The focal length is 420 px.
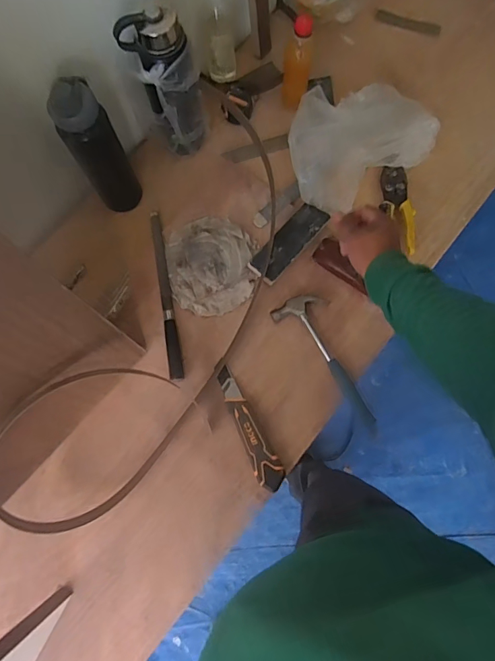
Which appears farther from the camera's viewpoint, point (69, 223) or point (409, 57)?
point (409, 57)

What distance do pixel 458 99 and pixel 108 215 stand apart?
732mm

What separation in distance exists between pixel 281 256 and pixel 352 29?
562 millimetres

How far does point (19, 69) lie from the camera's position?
579 mm

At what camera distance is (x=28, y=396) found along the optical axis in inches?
22.77

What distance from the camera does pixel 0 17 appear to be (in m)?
0.539

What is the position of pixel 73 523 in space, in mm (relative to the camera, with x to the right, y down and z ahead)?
(-284, 315, 677)

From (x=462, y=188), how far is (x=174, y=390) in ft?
2.189

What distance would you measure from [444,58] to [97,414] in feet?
3.261

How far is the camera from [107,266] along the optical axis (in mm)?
759

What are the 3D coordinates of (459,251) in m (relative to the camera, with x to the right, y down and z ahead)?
(0.726, -0.269, 1.419)

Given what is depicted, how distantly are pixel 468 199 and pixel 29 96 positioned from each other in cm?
77.4

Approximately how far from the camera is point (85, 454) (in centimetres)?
70.1

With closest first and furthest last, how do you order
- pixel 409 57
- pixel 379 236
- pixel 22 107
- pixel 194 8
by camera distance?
pixel 379 236 → pixel 22 107 → pixel 194 8 → pixel 409 57

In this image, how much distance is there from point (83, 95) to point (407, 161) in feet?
1.888

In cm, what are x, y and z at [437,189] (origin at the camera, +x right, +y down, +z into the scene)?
(36.7, -27.2, 80.1)

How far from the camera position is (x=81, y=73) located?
2.147 ft

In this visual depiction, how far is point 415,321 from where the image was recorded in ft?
1.525

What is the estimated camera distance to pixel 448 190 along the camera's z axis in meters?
0.802

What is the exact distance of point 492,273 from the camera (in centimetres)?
141.2

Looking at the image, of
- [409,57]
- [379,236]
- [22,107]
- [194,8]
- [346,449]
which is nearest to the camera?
[379,236]

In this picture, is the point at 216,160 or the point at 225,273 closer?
the point at 225,273
